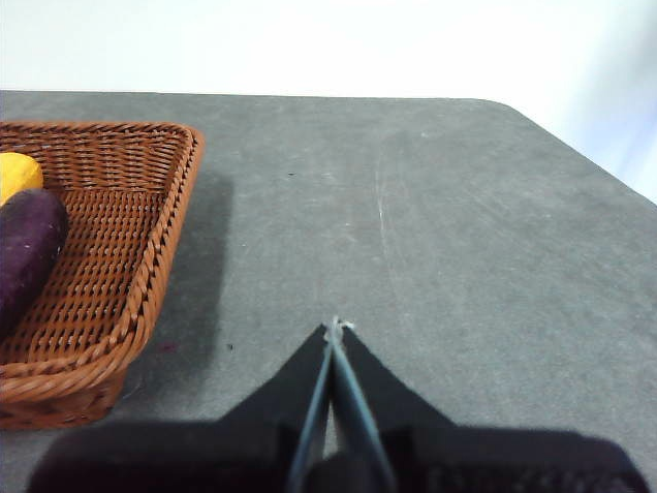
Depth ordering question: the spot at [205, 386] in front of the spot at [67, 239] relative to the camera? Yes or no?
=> yes
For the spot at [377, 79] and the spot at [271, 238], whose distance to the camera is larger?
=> spot at [377, 79]
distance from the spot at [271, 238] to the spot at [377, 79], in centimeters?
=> 42.9
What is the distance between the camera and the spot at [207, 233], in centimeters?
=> 39.3
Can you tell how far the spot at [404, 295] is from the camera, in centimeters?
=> 34.0
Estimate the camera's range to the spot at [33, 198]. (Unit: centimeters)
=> 31.5
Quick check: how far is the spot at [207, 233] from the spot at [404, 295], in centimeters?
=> 17.3
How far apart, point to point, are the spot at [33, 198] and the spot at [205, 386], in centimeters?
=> 17.6
